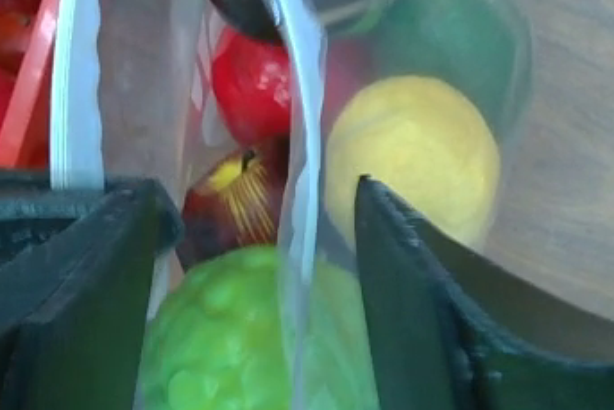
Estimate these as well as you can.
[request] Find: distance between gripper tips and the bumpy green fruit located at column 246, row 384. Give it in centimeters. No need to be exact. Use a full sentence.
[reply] The gap from the gripper tips to the bumpy green fruit located at column 246, row 384 is around 6 centimeters.
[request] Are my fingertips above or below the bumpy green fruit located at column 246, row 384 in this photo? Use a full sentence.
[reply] In the photo, the fingertips are above the bumpy green fruit located at column 246, row 384.
